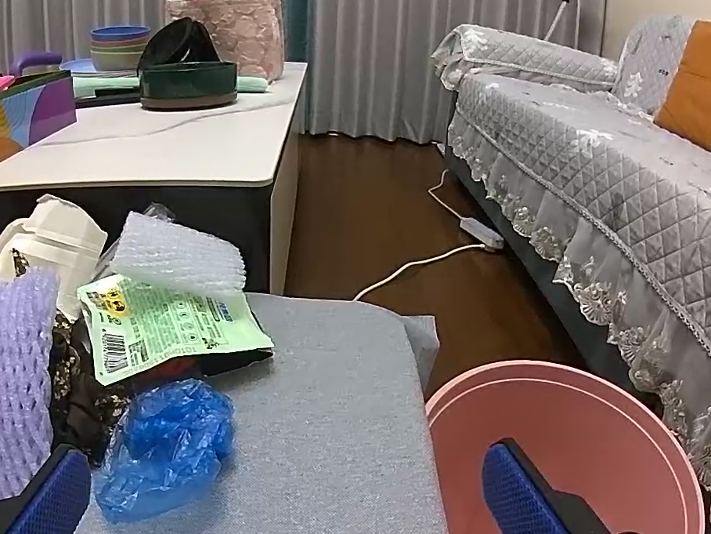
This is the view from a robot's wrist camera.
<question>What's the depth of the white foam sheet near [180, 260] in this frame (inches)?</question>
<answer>12.1</answer>
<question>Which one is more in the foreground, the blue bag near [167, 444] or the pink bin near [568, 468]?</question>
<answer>blue bag</answer>
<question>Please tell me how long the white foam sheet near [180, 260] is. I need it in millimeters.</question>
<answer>89</answer>
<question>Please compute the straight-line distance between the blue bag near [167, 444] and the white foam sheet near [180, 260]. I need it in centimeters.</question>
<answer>12.2</answer>
